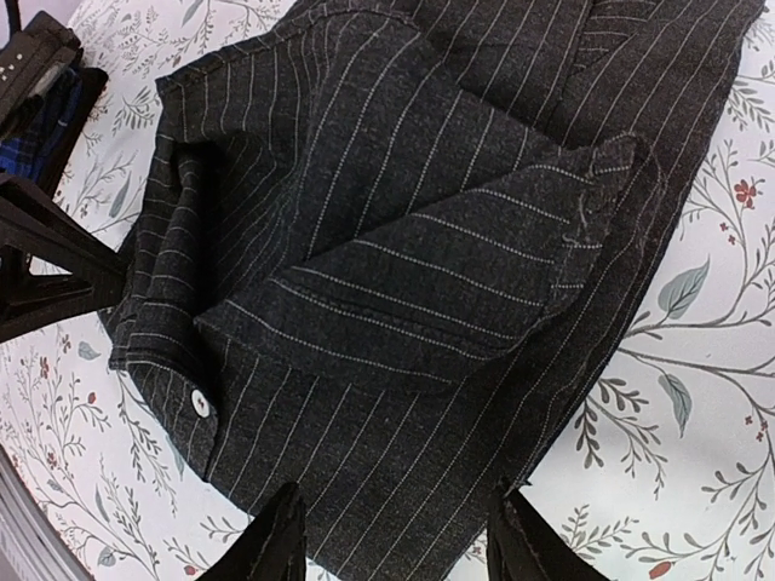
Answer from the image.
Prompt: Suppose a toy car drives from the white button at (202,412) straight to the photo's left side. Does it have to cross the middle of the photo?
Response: no

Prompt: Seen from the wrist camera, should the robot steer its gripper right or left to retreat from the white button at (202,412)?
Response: right

